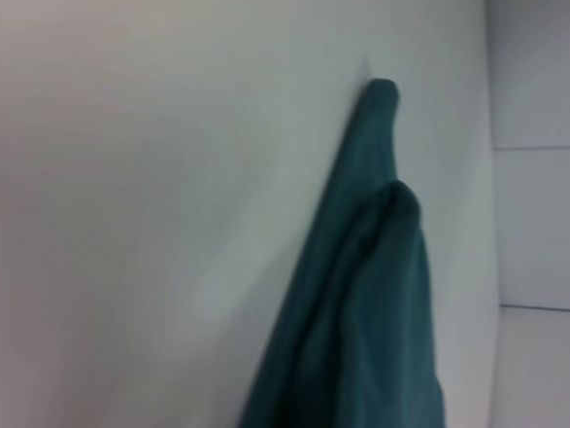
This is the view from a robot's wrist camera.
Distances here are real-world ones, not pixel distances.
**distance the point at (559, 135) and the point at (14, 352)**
About 98.8 centimetres

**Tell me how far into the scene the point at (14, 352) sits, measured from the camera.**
About 11.2 centimetres

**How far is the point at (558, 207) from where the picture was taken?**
About 103.0 centimetres

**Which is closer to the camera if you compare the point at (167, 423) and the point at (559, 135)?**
The point at (167, 423)

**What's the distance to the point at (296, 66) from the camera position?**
About 23.6 centimetres

